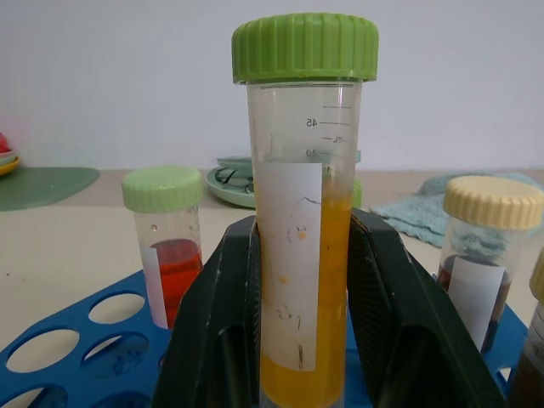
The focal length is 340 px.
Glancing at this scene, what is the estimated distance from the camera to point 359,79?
0.240 ft

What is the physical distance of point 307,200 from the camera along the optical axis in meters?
0.08

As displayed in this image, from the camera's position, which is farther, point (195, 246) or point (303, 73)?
point (195, 246)

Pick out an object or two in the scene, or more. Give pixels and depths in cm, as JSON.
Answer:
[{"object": "green cap", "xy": [305, 51], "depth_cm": 6.6}]

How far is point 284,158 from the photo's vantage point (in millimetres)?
76

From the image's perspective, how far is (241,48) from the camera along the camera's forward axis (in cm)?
7.2

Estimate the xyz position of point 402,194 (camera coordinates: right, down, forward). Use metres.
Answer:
(0.196, -0.016, 0.475)

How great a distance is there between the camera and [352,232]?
0.09 metres

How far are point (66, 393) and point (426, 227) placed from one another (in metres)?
0.34

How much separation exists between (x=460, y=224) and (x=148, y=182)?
129 mm

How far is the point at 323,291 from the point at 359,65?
5.3cm

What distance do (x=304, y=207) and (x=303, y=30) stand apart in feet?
0.12

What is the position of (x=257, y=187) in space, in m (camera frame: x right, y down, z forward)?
(-0.002, -0.004, 0.084)

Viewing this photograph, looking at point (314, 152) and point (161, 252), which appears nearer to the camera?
point (314, 152)

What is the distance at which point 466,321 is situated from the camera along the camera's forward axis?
140 mm

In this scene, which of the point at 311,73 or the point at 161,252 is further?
the point at 161,252

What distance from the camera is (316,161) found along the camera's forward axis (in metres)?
0.07

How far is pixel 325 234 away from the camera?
79 millimetres
